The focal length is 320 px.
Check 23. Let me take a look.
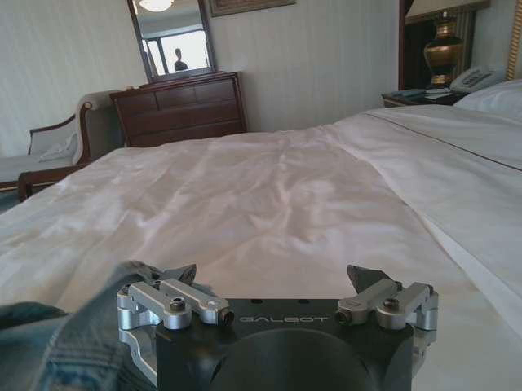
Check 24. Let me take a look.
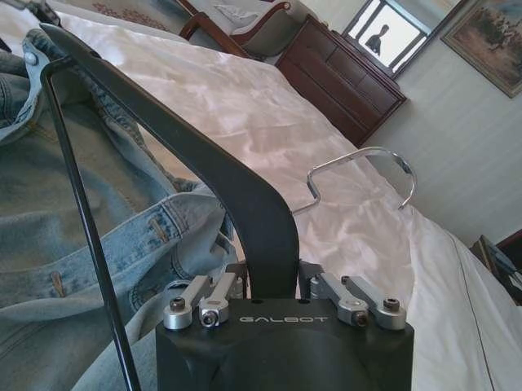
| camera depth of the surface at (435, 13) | 9.3 feet. |
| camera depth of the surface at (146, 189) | 1.7 feet. |
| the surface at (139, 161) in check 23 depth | 4.1 feet. |
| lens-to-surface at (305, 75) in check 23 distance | 10.8 feet. |
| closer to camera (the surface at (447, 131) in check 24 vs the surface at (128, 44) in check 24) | The surface at (128, 44) in check 24. |
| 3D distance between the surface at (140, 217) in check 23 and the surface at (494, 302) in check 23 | 2.2 feet. |
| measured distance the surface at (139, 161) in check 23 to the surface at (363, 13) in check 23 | 9.4 feet. |
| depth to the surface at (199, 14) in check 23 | 10.0 feet. |
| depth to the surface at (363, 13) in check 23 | 10.0 feet. |
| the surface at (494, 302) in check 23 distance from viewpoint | 1.1 feet. |
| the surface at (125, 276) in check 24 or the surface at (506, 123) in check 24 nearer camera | The surface at (125, 276) in check 24. |
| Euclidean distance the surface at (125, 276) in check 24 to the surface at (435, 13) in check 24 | 11.5 feet. |
